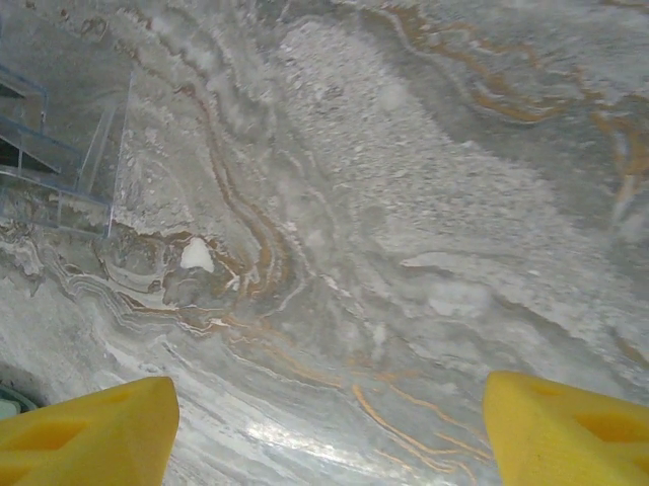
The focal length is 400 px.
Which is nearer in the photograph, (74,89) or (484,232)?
(484,232)

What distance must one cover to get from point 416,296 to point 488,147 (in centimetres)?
6.8

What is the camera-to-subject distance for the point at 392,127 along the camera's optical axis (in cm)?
17.5

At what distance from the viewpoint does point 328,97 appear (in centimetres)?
18.6

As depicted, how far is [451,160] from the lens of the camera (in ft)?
0.54

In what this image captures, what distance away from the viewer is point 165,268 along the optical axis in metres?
0.22

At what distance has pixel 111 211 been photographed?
23.4cm

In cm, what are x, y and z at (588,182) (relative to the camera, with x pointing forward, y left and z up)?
(14.8, -9.9, 2.3)

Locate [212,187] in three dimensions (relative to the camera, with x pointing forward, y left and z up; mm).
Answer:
(208, 60, 29)

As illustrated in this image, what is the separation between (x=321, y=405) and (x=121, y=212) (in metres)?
0.16

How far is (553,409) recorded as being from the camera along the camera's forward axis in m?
0.07

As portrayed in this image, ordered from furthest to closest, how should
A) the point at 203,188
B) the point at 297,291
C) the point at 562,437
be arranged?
the point at 203,188 → the point at 297,291 → the point at 562,437

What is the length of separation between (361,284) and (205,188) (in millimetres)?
98

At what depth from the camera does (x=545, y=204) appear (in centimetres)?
15.3

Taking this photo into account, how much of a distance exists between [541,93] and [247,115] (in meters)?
0.13

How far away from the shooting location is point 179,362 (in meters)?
0.21

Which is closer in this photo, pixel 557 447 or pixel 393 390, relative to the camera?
pixel 557 447
